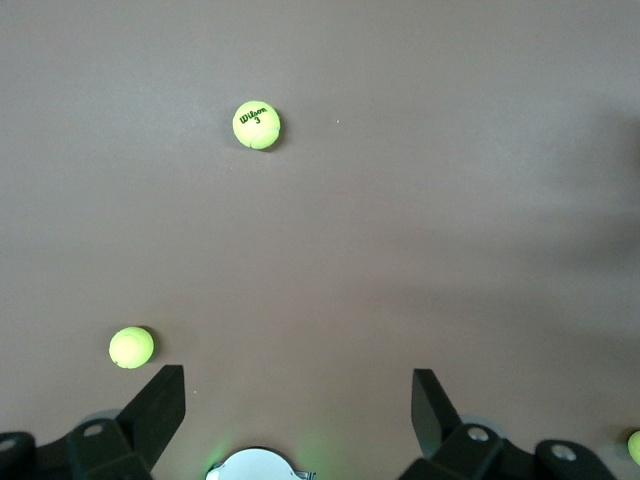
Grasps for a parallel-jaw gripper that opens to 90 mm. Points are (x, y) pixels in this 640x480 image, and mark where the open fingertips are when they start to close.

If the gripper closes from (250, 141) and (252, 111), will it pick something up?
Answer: No

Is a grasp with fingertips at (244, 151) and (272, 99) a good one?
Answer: Yes

